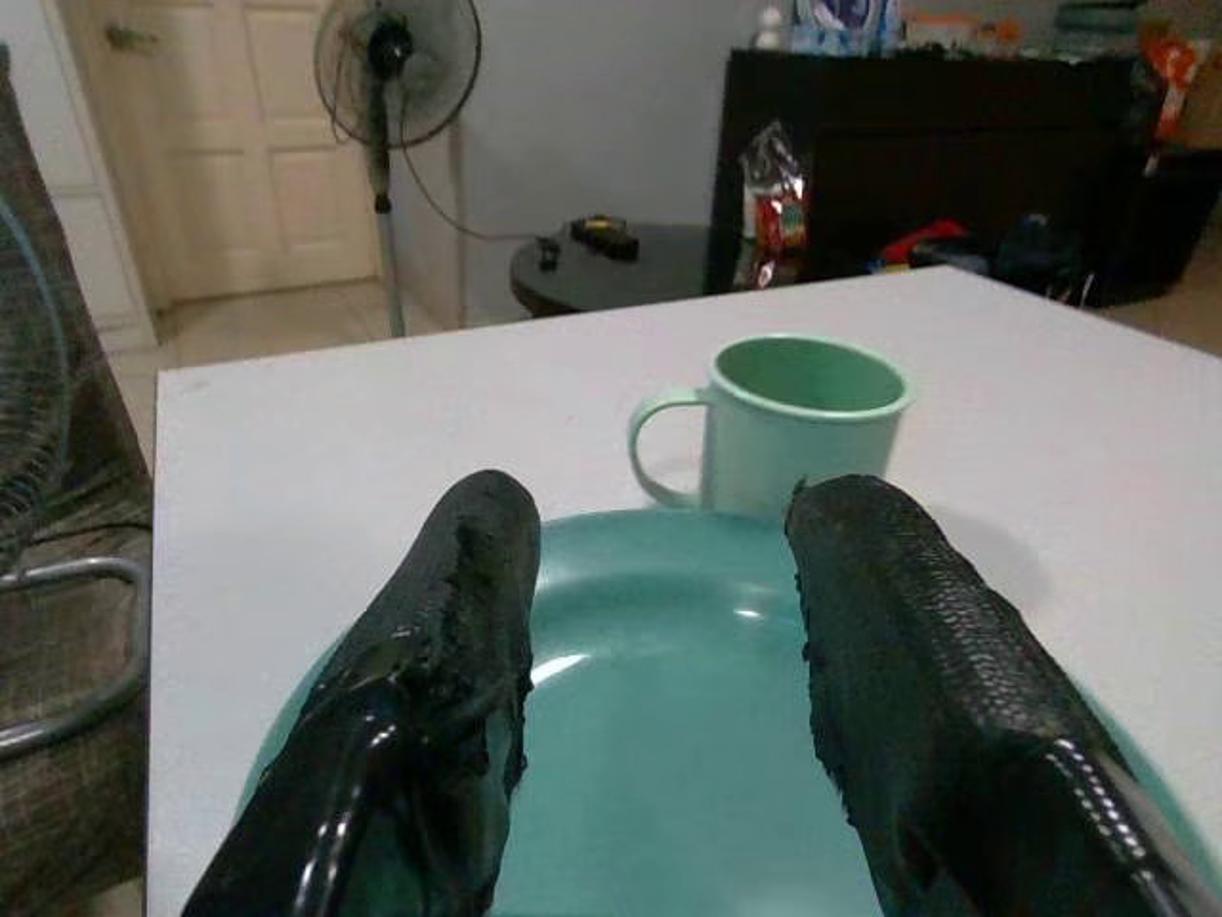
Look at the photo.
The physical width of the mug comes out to 10 cm.
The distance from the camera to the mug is 28 cm.
